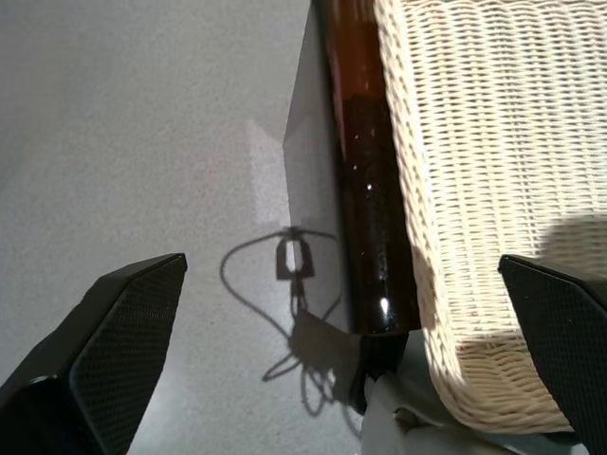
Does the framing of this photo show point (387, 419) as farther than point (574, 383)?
Yes

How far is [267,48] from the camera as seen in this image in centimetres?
65.8

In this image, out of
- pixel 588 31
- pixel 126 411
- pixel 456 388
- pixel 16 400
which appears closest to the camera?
pixel 16 400

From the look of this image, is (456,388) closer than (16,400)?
No

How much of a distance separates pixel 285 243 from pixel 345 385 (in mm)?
249

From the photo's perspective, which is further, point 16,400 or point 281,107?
point 281,107

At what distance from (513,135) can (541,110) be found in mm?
32

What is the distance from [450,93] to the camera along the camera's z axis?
0.283 metres

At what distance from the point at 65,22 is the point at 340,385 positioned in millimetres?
826

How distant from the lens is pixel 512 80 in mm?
288

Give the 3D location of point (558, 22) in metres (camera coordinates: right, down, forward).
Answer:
(0.206, -0.168, 0.295)

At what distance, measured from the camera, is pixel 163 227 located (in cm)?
63.8

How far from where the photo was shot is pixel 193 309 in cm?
61.9

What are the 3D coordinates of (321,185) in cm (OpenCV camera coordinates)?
(1.8, -4.0, 32.8)

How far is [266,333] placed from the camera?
0.609 meters

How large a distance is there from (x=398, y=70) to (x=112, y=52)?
65.9 centimetres

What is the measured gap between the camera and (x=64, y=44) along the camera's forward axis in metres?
0.690

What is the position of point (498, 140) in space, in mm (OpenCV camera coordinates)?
(151, -69, 282)

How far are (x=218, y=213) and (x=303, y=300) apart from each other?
205 millimetres

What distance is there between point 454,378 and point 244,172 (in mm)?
502

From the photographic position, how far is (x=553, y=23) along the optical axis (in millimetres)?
295

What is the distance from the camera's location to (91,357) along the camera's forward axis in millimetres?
68

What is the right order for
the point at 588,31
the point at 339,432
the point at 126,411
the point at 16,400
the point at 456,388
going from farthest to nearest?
the point at 339,432
the point at 588,31
the point at 456,388
the point at 126,411
the point at 16,400
